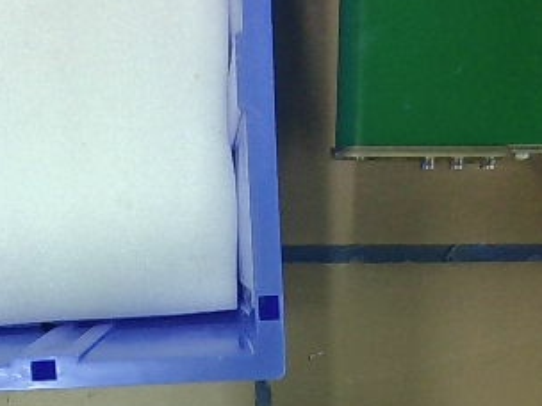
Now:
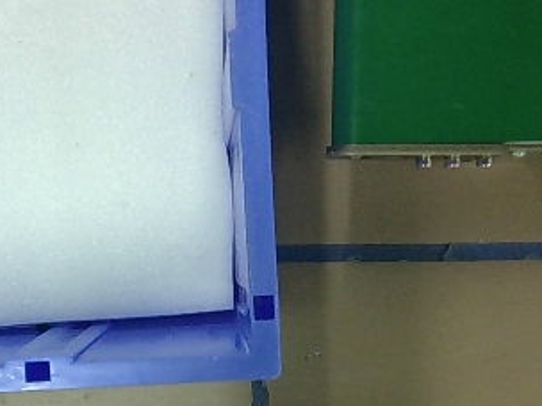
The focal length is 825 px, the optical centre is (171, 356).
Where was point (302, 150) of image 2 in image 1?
[305, 151]
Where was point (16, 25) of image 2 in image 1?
[23, 26]
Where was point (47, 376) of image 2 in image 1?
[53, 375]
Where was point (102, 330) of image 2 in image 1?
[106, 329]
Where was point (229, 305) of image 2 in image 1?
[232, 305]
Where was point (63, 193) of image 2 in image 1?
[68, 192]
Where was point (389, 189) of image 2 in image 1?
[392, 191]
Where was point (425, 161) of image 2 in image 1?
[428, 162]
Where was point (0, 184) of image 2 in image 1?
[6, 183]
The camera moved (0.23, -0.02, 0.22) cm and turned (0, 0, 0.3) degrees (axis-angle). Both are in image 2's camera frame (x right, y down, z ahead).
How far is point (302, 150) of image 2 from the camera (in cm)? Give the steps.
In image 1: (305, 151)
Lens distortion: small
With the camera's turn undone = (305, 151) rotated by (0, 0, -0.3) degrees = (304, 150)
Disparity in x = 304 - 302 = 2 px, too small to triangulate
Depth by eye ≈ 45.6 cm
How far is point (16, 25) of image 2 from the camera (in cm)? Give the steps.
In image 1: (23, 26)
Lens distortion: small
With the camera's turn undone = (23, 26) rotated by (0, 0, -0.3) degrees = (21, 27)
Disparity in x = 21 - 16 = 5 px, too small to triangulate
Depth by eye ≈ 41.9 cm
